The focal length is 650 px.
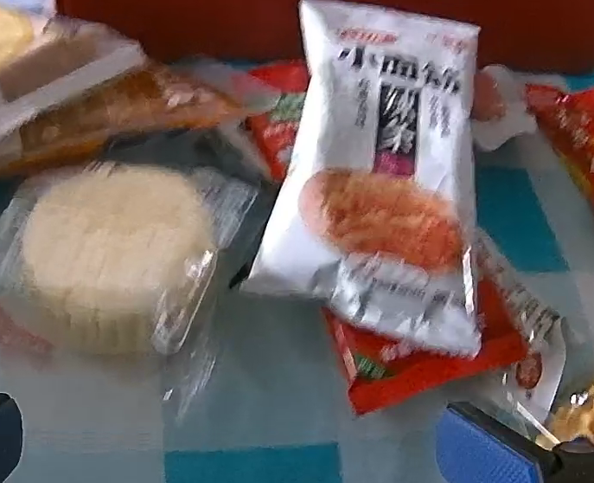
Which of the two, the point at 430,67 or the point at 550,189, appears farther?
the point at 550,189

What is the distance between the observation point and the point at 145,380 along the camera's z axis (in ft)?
0.639

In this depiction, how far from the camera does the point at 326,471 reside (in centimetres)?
18.9

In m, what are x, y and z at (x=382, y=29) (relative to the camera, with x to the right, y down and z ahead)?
(0.033, -0.079, 0.233)

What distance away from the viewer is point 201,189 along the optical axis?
0.197 meters

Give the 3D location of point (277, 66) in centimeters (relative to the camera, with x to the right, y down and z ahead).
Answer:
(-0.8, -7.3, 26.3)

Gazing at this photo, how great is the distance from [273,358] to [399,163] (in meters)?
0.074

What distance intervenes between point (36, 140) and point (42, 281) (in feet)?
0.174

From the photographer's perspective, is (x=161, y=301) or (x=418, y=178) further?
(x=418, y=178)

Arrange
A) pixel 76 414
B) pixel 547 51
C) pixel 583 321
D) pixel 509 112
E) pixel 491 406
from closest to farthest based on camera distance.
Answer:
pixel 76 414 → pixel 491 406 → pixel 583 321 → pixel 509 112 → pixel 547 51

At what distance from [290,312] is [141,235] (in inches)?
2.50

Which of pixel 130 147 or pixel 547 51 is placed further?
pixel 547 51

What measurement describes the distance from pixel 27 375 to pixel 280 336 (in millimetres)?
83

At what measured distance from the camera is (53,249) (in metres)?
0.169

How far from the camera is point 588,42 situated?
0.310 m

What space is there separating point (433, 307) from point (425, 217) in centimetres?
2.8

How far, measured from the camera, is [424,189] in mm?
199

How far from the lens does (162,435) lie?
186mm

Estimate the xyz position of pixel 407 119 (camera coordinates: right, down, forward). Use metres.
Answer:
(0.037, -0.041, 0.211)

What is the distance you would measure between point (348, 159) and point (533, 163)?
5.00 inches

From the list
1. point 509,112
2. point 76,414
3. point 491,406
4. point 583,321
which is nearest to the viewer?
point 76,414

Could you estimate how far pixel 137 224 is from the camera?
0.583ft

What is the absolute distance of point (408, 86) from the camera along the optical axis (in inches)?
8.52
